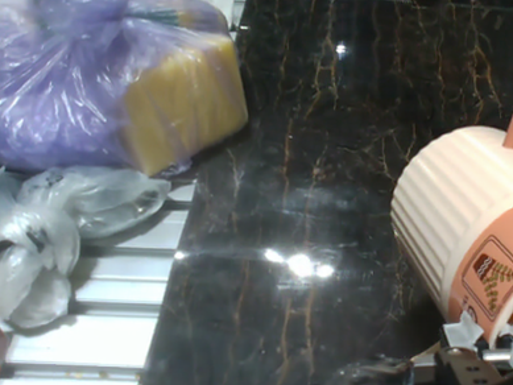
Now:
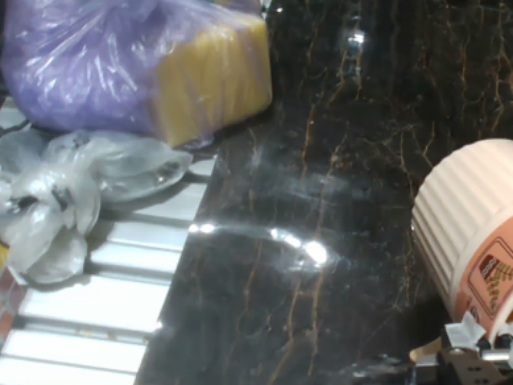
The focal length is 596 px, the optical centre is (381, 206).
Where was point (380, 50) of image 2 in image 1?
[354, 58]
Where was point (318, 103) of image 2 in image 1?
[295, 117]
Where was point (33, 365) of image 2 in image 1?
out of view
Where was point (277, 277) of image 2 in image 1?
[267, 298]
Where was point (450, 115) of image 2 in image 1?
[430, 115]
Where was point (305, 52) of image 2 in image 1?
[278, 67]
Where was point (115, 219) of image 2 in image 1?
[97, 255]
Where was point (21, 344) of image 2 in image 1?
out of view
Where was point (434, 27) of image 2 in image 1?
[406, 29]
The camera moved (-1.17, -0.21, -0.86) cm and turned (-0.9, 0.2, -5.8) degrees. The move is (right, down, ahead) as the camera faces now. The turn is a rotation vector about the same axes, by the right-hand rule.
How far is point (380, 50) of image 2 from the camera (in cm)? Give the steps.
Same point in image 1: (354, 58)
Lens distortion: small
With the camera's turn undone = (354, 58) rotated by (0.9, -0.2, 5.8) degrees = (367, 46)
Disparity in x = 367 - 380 = -13 px
Pixels from centre = 367 - 381 = -14 px
Depth = (focal length * move right - pixels from centre * move ahead) / disparity = (596 * (-1.17) - (-14) * (-0.86)) / (-13) = (-697.32 - 12.04) / (-13) = -709.36 / (-13) = 54.6 cm
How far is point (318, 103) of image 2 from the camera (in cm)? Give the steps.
Same point in image 1: (295, 117)
Lens distortion: small
With the camera's turn undone = (295, 117) rotated by (0.9, -0.2, 5.8) degrees = (303, 99)
Disparity in x = 303 - 318 = -15 px
Pixels from centre = 303 - 381 = -78 px
Depth = (focal length * move right - pixels from centre * move ahead) / disparity = (596 * (-1.17) - (-78) * (-0.86)) / (-15) = (-697.32 - 67.08) / (-15) = -764.4 / (-15) = 51.0 cm
